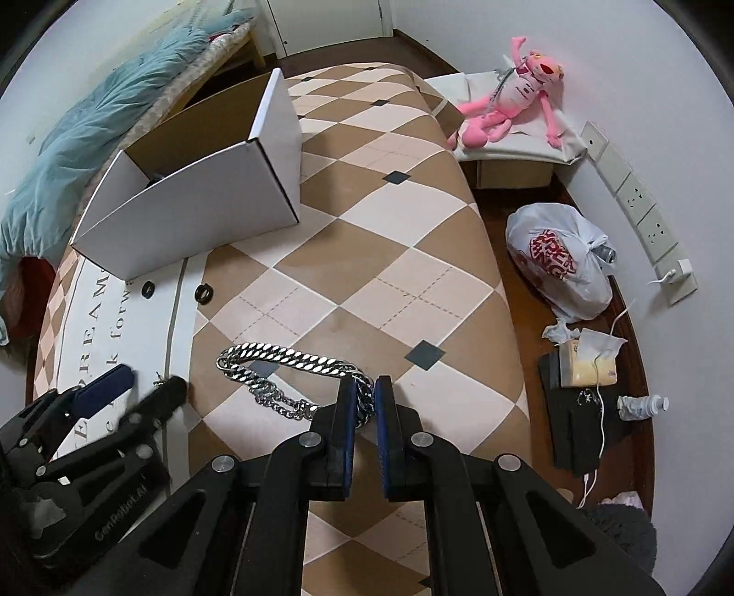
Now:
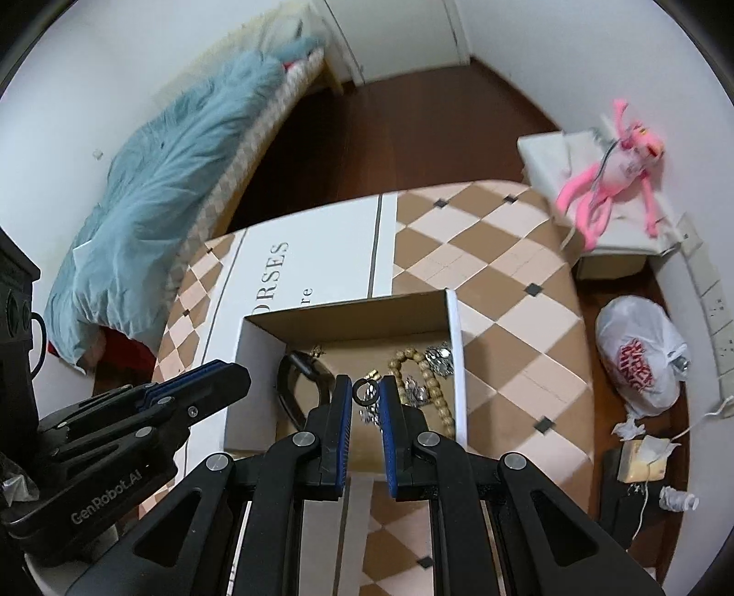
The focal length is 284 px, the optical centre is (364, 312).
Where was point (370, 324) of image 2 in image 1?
[219, 131]
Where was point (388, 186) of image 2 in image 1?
hidden
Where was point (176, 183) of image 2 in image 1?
[97, 123]
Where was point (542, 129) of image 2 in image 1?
hidden
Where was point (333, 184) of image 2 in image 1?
hidden
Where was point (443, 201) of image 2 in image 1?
[309, 77]
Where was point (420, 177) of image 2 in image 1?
hidden
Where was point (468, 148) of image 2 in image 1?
hidden
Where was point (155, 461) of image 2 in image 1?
on the gripper
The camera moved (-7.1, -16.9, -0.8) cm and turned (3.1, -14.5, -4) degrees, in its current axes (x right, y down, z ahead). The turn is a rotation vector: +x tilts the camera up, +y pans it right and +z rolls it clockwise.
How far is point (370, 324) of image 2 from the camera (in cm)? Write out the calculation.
In image 1: (219, 131)
Lens distortion: too large to triangulate
Depth ≈ 23.4 cm
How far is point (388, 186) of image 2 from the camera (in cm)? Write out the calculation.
In image 1: hidden, so can't triangulate
Depth ≈ 103.3 cm
